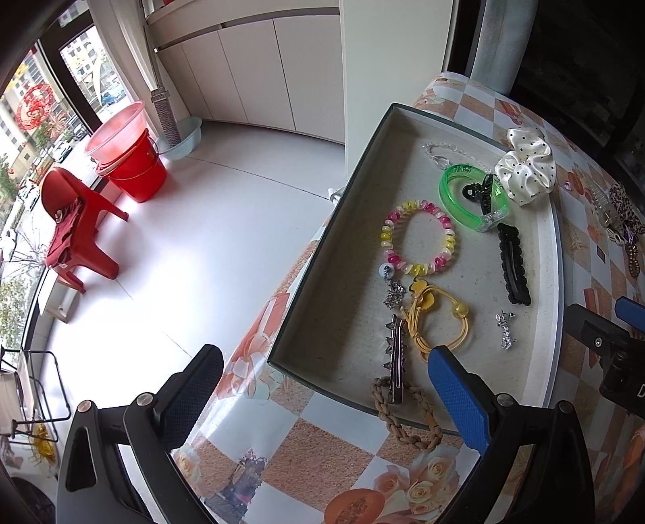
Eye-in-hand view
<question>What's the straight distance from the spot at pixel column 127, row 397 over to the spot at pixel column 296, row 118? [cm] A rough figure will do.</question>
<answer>approx. 137 cm</answer>
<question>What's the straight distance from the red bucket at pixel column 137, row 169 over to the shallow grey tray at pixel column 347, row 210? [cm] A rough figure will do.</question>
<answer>approx. 122 cm</answer>
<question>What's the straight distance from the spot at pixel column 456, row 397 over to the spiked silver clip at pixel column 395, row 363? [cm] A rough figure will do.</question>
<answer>approx. 8 cm</answer>
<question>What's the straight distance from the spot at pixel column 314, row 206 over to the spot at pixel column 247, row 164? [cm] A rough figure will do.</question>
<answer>approx. 42 cm</answer>
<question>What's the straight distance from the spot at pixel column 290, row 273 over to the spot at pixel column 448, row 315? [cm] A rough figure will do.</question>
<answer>approx. 14 cm</answer>
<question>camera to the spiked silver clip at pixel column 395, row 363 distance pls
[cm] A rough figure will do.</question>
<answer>approx. 16 cm</answer>
